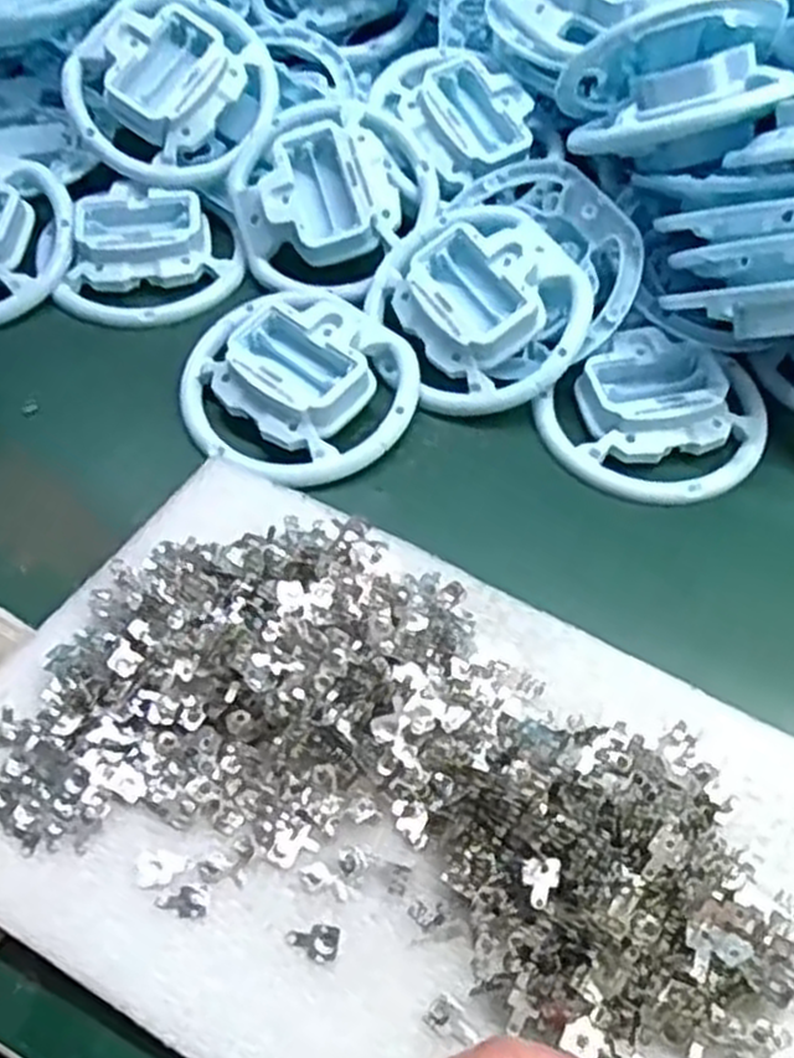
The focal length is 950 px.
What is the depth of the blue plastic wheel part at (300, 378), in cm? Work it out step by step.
Edges: (179, 386), (420, 386)
Physical size ≈ 10.5 cm
Apparent size = 420 − 179 = 241 px
Depth = focal length × physical size / apparent size = 950 × 10.5 / 241 = 41.4 cm
